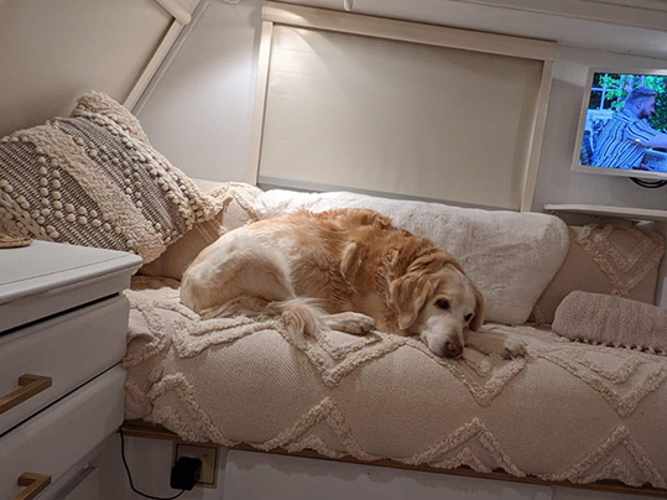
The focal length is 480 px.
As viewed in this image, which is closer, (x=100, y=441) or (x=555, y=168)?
(x=100, y=441)

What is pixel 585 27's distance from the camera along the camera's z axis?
6.49 feet

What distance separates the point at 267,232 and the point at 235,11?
1274 mm

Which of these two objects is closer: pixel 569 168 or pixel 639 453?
pixel 639 453

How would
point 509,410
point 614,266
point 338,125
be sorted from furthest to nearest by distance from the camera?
point 338,125
point 614,266
point 509,410

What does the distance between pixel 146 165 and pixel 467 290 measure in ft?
4.16

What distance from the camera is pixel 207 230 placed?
80.4 inches

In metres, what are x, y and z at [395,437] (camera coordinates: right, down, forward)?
(0.17, 0.50, 1.27)

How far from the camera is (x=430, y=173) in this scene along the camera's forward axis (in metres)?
2.30

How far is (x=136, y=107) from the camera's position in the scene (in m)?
2.43

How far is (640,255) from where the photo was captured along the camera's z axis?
6.43 ft

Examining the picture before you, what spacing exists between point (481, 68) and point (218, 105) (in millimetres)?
1286

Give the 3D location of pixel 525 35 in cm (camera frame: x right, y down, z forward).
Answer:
(90, -101, 217)

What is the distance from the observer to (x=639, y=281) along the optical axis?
6.41 feet

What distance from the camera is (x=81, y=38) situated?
183cm

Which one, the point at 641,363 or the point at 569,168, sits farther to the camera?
the point at 569,168

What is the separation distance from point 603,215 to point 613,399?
1171 mm

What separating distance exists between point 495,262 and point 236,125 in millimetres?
1389

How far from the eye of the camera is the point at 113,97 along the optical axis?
225 cm

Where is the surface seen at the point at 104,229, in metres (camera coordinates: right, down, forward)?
(-0.77, -0.07, 1.68)

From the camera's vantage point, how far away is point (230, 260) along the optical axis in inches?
62.9

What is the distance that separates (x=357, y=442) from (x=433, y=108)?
1.61 meters

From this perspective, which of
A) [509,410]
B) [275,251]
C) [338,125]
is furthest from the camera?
[338,125]
